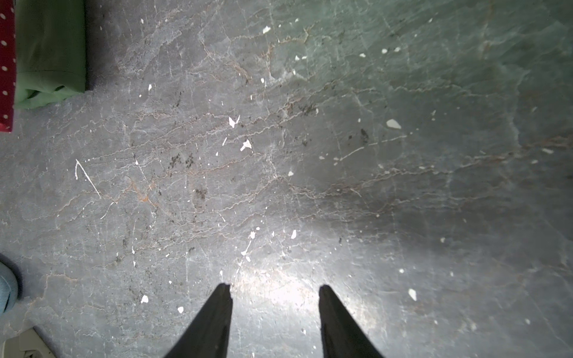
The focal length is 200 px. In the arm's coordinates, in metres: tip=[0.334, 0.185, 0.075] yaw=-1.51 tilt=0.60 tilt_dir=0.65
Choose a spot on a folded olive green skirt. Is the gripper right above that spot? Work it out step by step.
Folded olive green skirt: pixel (49, 52)
Spot straight below the gripper: (307, 252)
Offset right in the image ≈ -0.278 m
Offset up in the image ≈ 0.183 m
Image right, in the arm's axes = (cos(yaw), sin(yaw)) = (cos(-1.51), sin(-1.51)) = (0.061, -0.998)
Image up, in the arm's axes = (-sin(yaw), cos(yaw)) = (0.998, 0.061)
Move = offset right × image right + offset up × image up = -0.278 × (0.061, -0.998) + 0.183 × (0.998, 0.061) = (0.166, 0.289) m
Goal = tip + move = (0.334, 0.185) + (0.166, 0.289) = (0.500, 0.474) m
Distance to move = √(0.166² + 0.289²) = 0.333 m
Lined up (within 0.02 m)? 0.333 ≥ 0.02, so no
